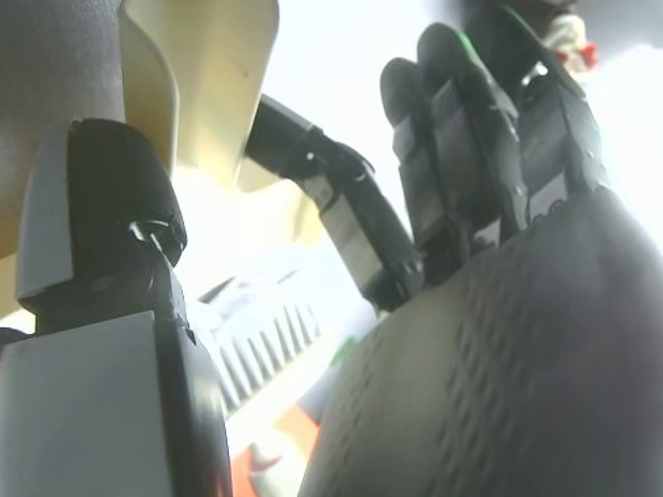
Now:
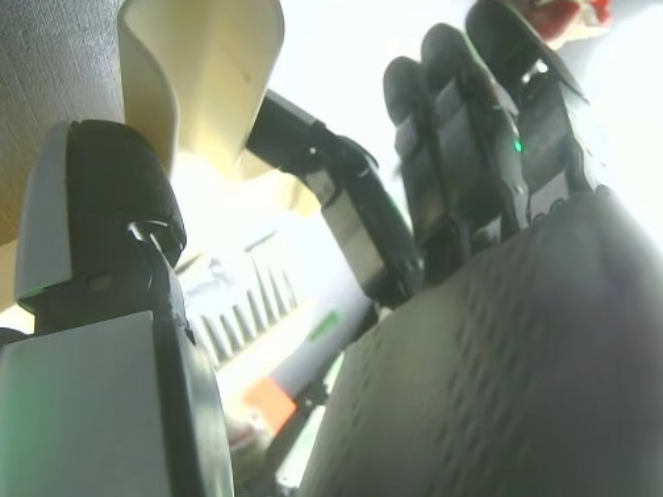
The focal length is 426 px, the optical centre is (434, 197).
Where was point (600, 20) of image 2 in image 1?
[588, 66]
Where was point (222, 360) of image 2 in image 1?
[254, 389]
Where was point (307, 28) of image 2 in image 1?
[329, 93]
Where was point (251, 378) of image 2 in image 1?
[281, 409]
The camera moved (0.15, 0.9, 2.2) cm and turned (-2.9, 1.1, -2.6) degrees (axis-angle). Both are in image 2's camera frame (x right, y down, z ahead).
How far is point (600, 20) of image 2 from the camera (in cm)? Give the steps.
Same point in image 1: (588, 66)
Lens distortion: small
Without the rotation = (588, 66) rotated by (2.9, -1.1, 2.6) degrees = (588, 50)
Shift in y = 50 - 20 = 30 px
Pixels from centre = 50 - 197 = -147 px
Depth = (focal length · move down - pixels from centre · move ahead) / shift = (426 · 0.9 - (-147) · 2.2) / 30 = (383.4 - (-323.4)) / 30 = 706.8 / 30 = 23.6 cm
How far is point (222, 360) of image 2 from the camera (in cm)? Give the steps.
Same point in image 1: (254, 389)
Lens distortion: small
Without the rotation = (254, 389) rotated by (2.9, -1.1, 2.6) degrees = (240, 357)
Shift in x = 240 - 222 = 18 px
Pixels from centre = 240 - 434 = -194 px
Depth = (focal length · move right - pixels from centre · move ahead) / shift = (426 · 0.15 - (-194) · 2.2) / 18 = (63.9 - (-426.8)) / 18 = 490.7 / 18 = 27.3 cm
